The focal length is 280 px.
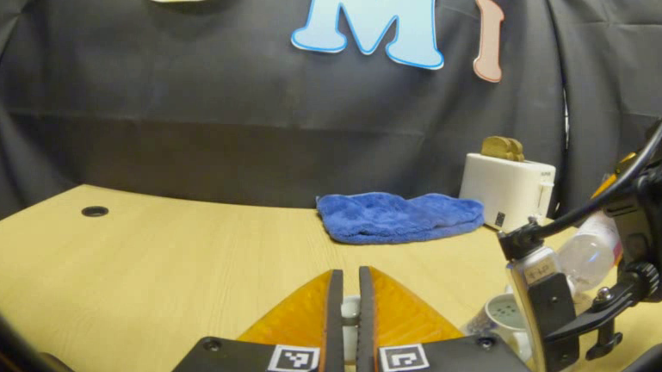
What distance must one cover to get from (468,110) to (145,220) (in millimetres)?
850

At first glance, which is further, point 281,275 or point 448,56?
point 448,56

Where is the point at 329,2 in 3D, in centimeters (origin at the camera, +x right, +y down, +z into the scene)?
(-1.1, -49.5, 52.0)

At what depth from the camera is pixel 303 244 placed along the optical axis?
0.449 m

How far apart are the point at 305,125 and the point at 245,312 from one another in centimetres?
45.2

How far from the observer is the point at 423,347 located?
68 mm

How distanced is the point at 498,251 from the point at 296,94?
55.9cm

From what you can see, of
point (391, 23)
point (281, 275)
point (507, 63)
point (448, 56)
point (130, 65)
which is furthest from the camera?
point (507, 63)

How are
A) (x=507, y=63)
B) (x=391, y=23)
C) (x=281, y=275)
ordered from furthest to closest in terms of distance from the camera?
(x=507, y=63)
(x=391, y=23)
(x=281, y=275)

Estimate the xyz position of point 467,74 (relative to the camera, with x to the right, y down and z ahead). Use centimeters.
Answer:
(39.8, -36.1, 66.9)

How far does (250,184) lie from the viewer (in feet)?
1.945

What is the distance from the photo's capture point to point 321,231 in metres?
0.517

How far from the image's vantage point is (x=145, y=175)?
1.732ft

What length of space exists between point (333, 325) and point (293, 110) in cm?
54.4

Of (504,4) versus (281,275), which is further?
(504,4)

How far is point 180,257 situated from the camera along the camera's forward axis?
1.093 ft

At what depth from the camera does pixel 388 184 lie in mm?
678

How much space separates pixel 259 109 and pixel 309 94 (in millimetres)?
117

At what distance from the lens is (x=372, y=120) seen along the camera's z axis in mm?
624

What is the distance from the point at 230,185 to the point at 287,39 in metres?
0.392

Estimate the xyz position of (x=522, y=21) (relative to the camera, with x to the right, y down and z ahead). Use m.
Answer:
(0.749, -0.708, 0.690)

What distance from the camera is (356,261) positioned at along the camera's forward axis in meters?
0.408

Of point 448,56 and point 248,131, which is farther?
point 448,56
